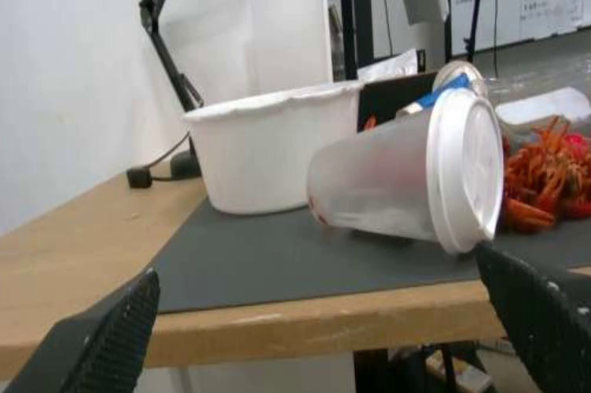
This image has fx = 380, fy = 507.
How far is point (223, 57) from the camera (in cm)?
82.6
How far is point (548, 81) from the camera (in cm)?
49.2
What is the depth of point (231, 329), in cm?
26.1
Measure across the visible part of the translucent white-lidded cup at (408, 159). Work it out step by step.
Physical span ≈ 13.0 cm
Edges: (336, 142), (502, 181)
Span in the image = √((502 - 336)² + (181 - 142)²) = 171 px
